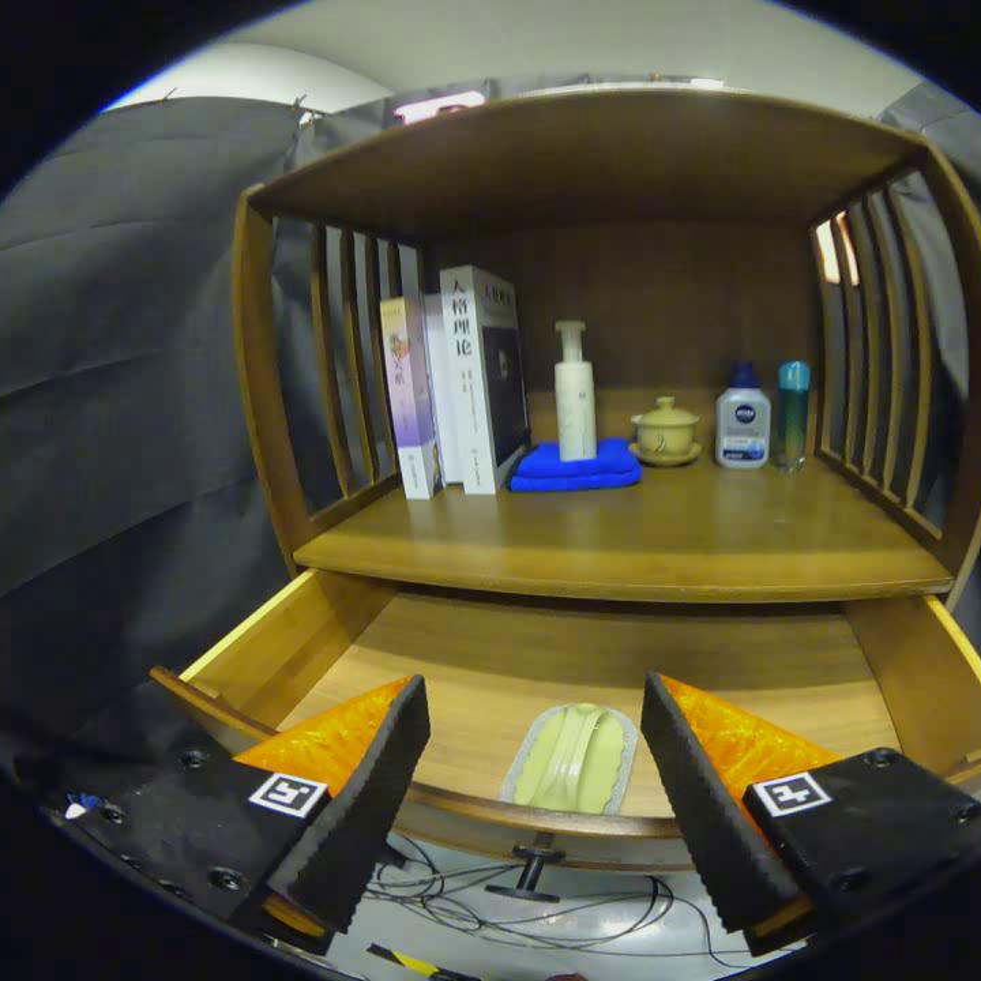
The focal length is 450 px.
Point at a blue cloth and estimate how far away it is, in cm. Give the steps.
Position in the image: (542, 472)
Endpoints: (517, 469), (638, 461)
Apparent span = √((638 − 517)² + (469 − 461)²) = 121 px
Real span ≈ 12.3 cm
Depth = focal length × real span ÷ apparent span = 450 × 12.3 ÷ 121 = 45.7 cm
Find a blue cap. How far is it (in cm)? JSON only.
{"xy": [790, 376], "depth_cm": 41.4}
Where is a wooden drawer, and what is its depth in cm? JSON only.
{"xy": [857, 672], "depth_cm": 28.9}
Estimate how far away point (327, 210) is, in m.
0.297
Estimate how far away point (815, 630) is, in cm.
35.5
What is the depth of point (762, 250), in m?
0.427
